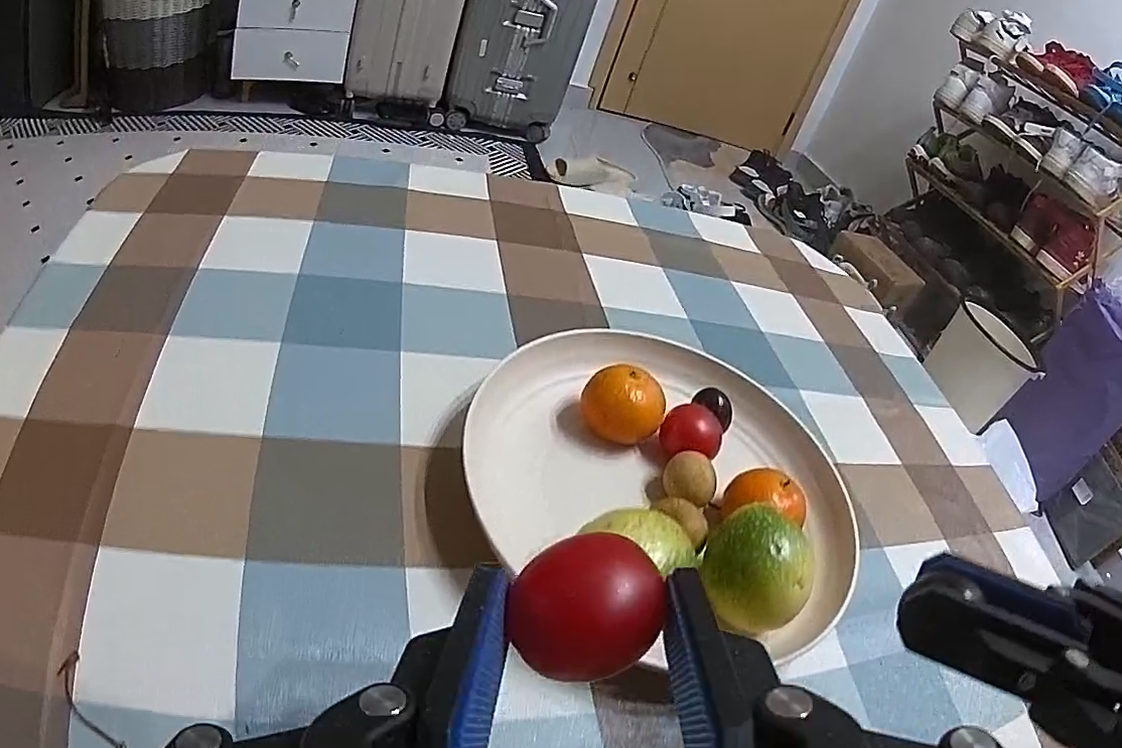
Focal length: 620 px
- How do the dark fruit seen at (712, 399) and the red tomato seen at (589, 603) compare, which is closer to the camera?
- The red tomato
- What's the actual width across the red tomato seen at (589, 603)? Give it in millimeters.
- Approximately 32 millimeters
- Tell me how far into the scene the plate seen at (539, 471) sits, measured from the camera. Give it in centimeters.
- Approximately 28.5 centimeters
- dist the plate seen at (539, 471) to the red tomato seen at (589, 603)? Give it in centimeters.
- Approximately 17.4 centimeters
